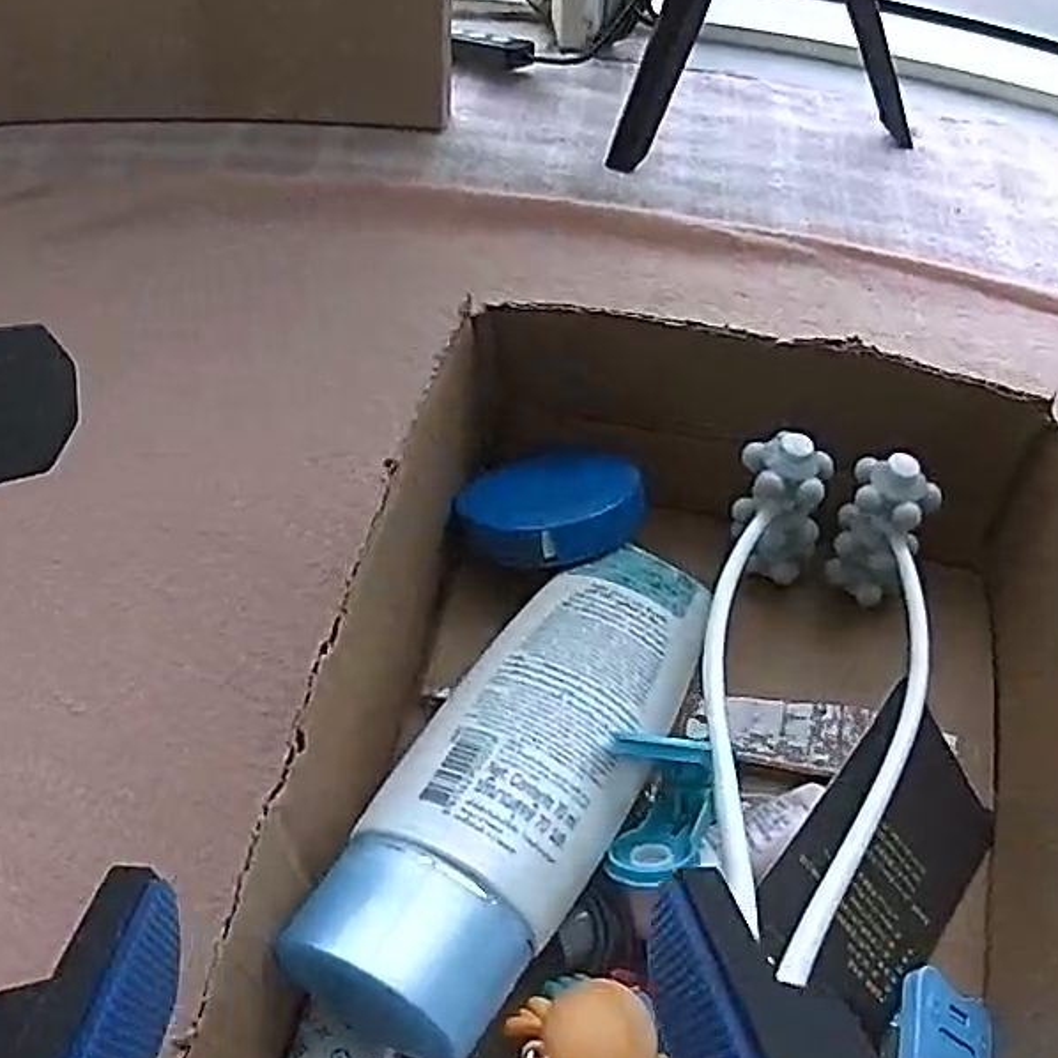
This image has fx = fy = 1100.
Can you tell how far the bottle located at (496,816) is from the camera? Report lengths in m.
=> Looks like 0.213m.
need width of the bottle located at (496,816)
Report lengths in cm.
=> Something like 4.5cm.
